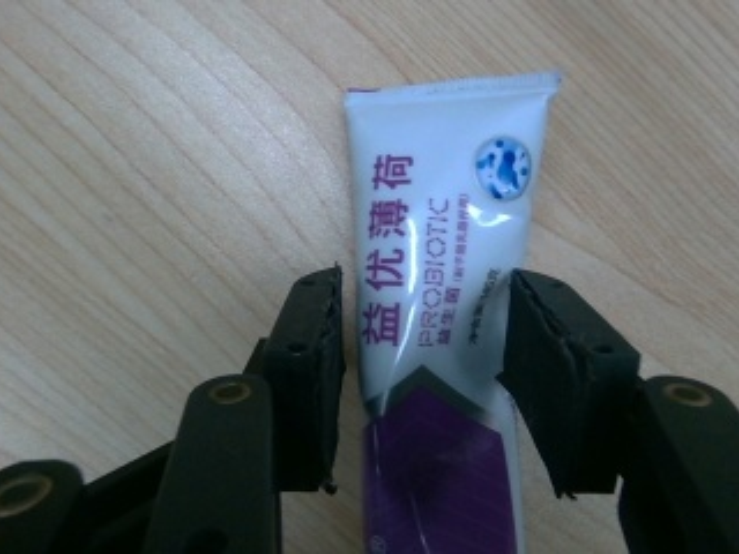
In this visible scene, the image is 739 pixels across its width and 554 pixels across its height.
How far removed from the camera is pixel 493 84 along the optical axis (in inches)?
3.74

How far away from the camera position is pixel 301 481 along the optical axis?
7.4cm

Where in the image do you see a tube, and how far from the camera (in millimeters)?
[446, 287], 87 millimeters

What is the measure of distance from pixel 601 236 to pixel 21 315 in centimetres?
13.5

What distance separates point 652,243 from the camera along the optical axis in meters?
0.120

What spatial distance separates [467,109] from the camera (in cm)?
10.3

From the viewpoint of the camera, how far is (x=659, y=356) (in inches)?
4.64

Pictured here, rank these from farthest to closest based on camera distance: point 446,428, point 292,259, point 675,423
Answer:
point 292,259
point 446,428
point 675,423

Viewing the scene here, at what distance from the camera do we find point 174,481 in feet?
0.177

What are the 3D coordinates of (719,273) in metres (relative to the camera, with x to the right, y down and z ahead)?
(0.086, -0.001, 0.120)

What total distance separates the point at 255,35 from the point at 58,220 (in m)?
0.063

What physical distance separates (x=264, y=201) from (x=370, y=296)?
0.043 meters

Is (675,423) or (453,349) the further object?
(453,349)

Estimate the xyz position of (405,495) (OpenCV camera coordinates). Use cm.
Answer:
(0.6, 3.5, 8.0)

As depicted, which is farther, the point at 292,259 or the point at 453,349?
the point at 292,259

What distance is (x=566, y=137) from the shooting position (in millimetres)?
121

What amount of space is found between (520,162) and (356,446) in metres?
0.071

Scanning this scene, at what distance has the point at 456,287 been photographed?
0.286 ft
